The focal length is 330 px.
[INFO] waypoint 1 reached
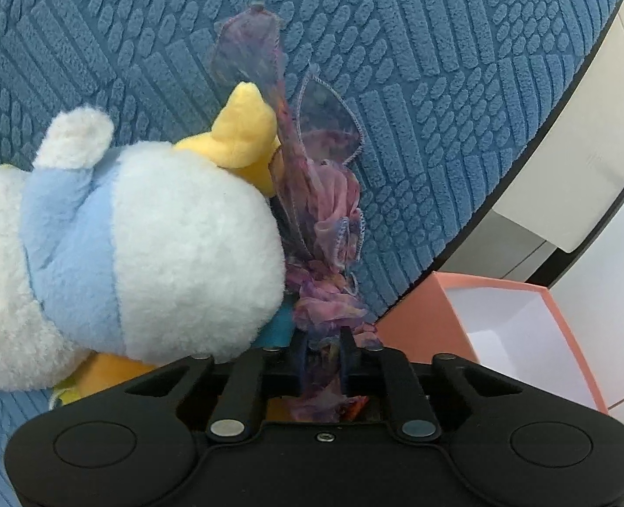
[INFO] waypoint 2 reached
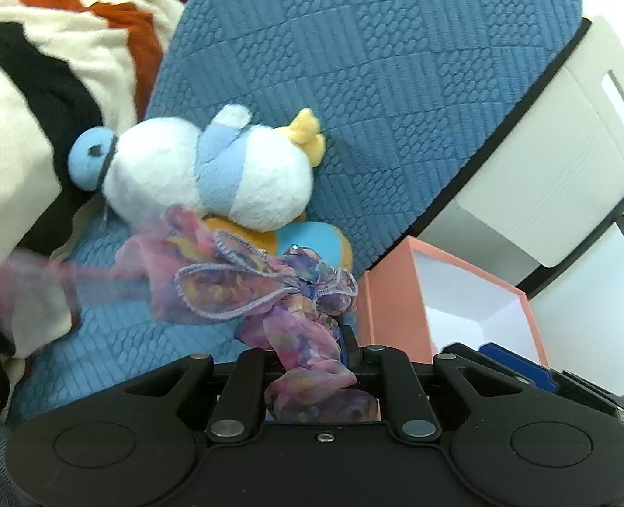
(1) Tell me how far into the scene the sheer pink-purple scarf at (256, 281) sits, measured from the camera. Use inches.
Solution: Approx. 4.3 in
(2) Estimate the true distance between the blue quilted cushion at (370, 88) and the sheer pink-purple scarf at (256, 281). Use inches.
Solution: Approx. 10.8 in
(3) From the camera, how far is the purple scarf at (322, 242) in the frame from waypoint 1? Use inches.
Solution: Approx. 5.2 in
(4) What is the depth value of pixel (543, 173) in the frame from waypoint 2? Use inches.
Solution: Approx. 13.9 in
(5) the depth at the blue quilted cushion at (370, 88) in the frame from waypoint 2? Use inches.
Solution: Approx. 11.9 in
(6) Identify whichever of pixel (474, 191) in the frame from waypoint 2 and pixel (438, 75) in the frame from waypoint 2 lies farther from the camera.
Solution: Pixel (474, 191) in the frame from waypoint 2
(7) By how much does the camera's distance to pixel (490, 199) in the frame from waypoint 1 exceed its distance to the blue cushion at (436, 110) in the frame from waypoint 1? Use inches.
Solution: Approx. 2.3 in
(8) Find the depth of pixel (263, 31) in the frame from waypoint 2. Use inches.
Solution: Approx. 10.5 in
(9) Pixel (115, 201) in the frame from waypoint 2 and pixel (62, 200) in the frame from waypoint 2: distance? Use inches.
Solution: Approx. 2.6 in
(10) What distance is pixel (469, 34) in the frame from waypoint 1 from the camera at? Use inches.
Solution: Approx. 5.3 in
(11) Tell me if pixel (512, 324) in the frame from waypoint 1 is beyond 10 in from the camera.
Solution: Yes
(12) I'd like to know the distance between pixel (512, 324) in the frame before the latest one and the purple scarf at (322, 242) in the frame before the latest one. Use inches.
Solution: Approx. 19.2 in
